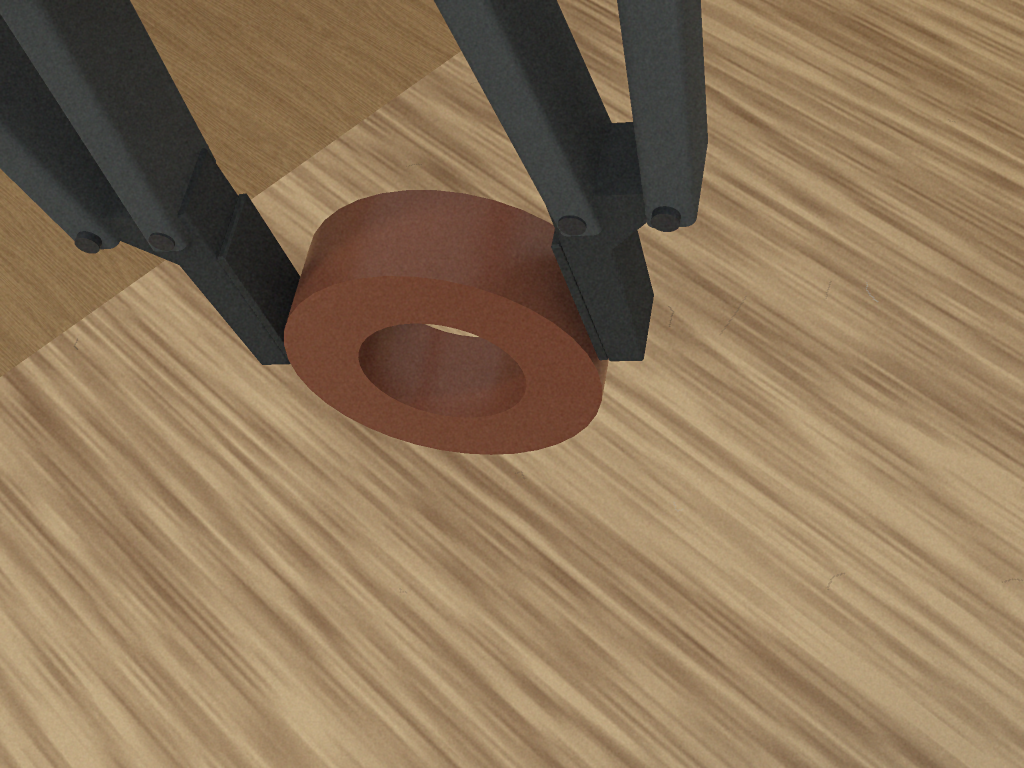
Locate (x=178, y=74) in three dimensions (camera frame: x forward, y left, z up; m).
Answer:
(2.198, 0.462, 0.428)

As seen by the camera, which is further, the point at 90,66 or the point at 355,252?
the point at 355,252

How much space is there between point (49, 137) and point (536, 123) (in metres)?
0.09

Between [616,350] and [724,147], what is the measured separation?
1.293 feet

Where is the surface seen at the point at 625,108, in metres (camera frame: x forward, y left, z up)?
(0.682, -0.049, 0.118)

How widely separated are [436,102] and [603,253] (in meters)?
0.45

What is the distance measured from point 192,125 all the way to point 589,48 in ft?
1.49

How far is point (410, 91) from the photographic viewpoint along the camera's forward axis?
27.78 inches

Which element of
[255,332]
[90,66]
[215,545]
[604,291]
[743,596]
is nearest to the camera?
[90,66]

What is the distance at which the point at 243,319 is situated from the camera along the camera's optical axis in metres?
0.30

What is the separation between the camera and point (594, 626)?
0.53 meters

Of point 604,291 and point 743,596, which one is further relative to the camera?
point 743,596

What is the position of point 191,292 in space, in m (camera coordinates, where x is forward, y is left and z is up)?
(0.646, 0.130, 0.037)

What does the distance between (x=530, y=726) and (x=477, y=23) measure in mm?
335

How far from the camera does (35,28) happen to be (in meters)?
0.23

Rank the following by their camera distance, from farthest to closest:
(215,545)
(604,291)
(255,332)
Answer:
(215,545) > (255,332) > (604,291)

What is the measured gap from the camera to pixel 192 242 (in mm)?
278

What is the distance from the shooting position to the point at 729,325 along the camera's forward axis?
60.1 centimetres

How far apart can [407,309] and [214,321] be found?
0.37 meters

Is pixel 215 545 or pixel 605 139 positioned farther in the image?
pixel 215 545

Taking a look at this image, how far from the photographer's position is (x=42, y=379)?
0.63m

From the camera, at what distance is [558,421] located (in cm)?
30.4

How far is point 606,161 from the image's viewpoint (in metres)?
0.25
